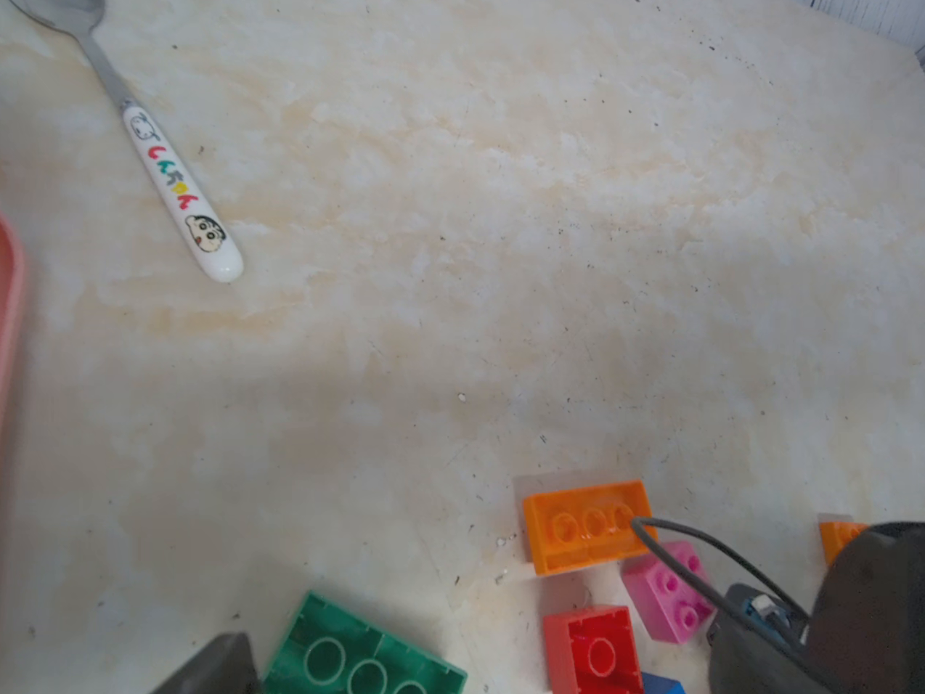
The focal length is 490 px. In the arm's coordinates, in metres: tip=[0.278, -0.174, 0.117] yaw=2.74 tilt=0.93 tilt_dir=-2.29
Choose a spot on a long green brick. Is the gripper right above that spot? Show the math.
Long green brick: pixel (366, 681)
Where the gripper would land: (373, 623)
Error right in the image ≈ 0.000 m
Error up in the image ≈ -0.017 m
Image right, in the arm's axes = (cos(yaw), sin(yaw)) = (cos(2.74), sin(2.74)) = (-0.920, 0.391)
Image up, in the arm's axes = (-sin(yaw), cos(yaw)) = (-0.391, -0.920)
Move = error right × image right + error up × image up = 0.000 × (-0.920, 0.391) + (-0.017) × (-0.391, -0.920) = (0.007, 0.016) m
New position = tip + move = (0.278, -0.174) + (0.007, 0.016) = (0.285, -0.158) m
Length of the move = √(0.007² + 0.016²) = 0.017 m
Lined up (within 0.02 m)? 0.017 < 0.02, so yes
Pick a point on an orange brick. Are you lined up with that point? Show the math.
Orange brick: pixel (584, 525)
Where the gripper would land: (373, 623)
Error right in the image ≈ 0.091 m
Error up in the image ≈ 0.034 m
Image right, in the arm's axes = (cos(yaw), sin(yaw)) = (cos(2.74), sin(2.74)) = (-0.920, 0.391)
Image up, in the arm's axes = (-sin(yaw), cos(yaw)) = (-0.391, -0.920)
Move = error right × image right + error up × image up = 0.091 × (-0.920, 0.391) + 0.034 × (-0.391, -0.920) = (-0.097, 0.004) m
New position = tip + move = (0.278, -0.174) + (-0.097, 0.004) = (0.181, -0.170) m
Length of the move = √((-0.097)² + 0.004²) = 0.097 m
Lined up (within 0.02 m)? 0.097 ≥ 0.02, so no
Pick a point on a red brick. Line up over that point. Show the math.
Red brick: pixel (590, 658)
Where the gripper would land: (373, 623)
Error right in the image ≈ 0.091 m
Error up in the image ≈ -0.014 m
Image right, in the arm's axes = (cos(yaw), sin(yaw)) = (cos(2.74), sin(2.74)) = (-0.920, 0.391)
Image up, in the arm's axes = (-sin(yaw), cos(yaw)) = (-0.391, -0.920)
Move = error right × image right + error up × image up = 0.091 × (-0.920, 0.391) + (-0.014) × (-0.391, -0.920) = (-0.078, 0.048) m
New position = tip + move = (0.278, -0.174) + (-0.078, 0.048) = (0.200, -0.126) m
Length of the move = √((-0.078)² + 0.048²) = 0.092 m
Already lined up (within 0.02 m)? 0.092 ≥ 0.02, so no
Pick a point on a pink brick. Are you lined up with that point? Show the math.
Pink brick: pixel (667, 602)
Where the gripper would land: (373, 623)
Error right in the image ≈ 0.132 m
Error up in the image ≈ 0.005 m
Image right, in the arm's axes = (cos(yaw), sin(yaw)) = (cos(2.74), sin(2.74)) = (-0.920, 0.391)
Image up, in the arm's axes = (-sin(yaw), cos(yaw)) = (-0.391, -0.920)
Move = error right × image right + error up × image up = 0.132 × (-0.920, 0.391) + 0.005 × (-0.391, -0.920) = (-0.123, 0.047) m
New position = tip + move = (0.278, -0.174) + (-0.123, 0.047) = (0.155, -0.127) m
Length of the move = √((-0.123)² + 0.047²) = 0.132 m
Lined up (within 0.02 m)? 0.132 ≥ 0.02, so no
